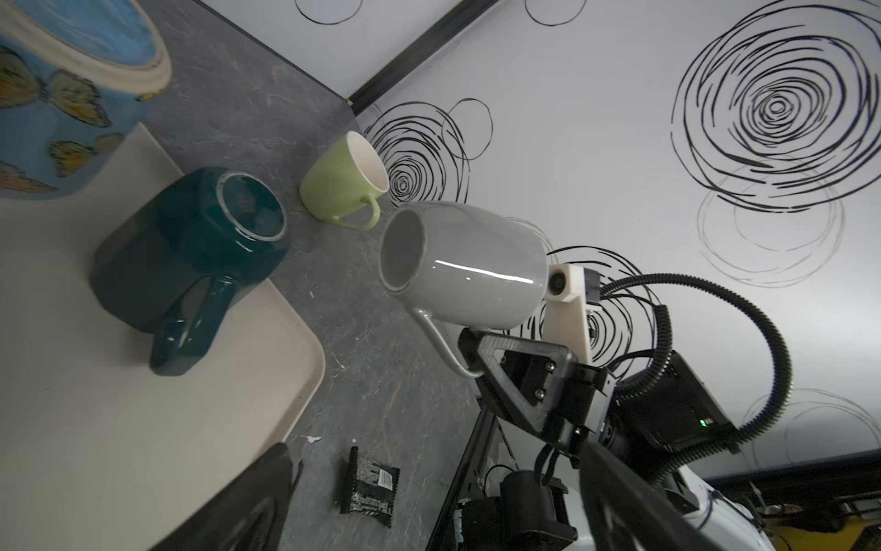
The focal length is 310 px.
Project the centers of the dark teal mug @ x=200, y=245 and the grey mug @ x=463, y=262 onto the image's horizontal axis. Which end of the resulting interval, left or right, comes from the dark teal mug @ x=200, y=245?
left
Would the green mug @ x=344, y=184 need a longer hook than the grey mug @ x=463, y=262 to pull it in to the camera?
yes
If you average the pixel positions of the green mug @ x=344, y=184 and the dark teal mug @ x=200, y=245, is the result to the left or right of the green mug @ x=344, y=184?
left
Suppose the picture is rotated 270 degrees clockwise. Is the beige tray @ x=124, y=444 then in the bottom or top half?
bottom
